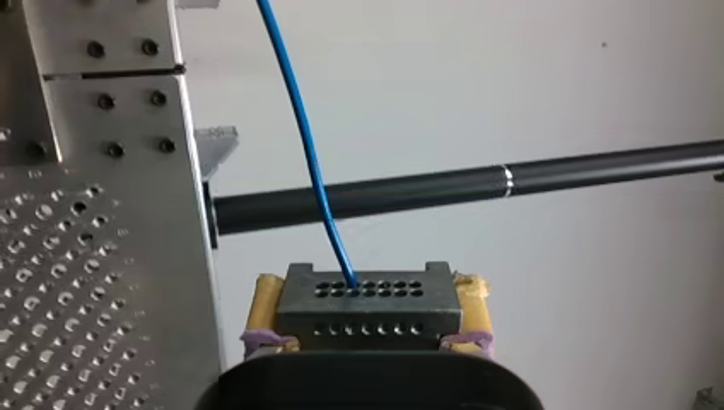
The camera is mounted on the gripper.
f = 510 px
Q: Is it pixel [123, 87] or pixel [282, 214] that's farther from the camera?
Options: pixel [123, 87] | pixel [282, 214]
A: pixel [282, 214]
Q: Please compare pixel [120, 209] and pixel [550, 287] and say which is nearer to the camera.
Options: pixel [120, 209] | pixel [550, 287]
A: pixel [120, 209]
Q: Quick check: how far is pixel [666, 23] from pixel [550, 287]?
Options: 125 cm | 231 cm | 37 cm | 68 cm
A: 68 cm
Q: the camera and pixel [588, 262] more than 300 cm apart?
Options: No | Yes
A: No
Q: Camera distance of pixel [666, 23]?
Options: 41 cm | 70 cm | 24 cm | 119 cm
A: 119 cm
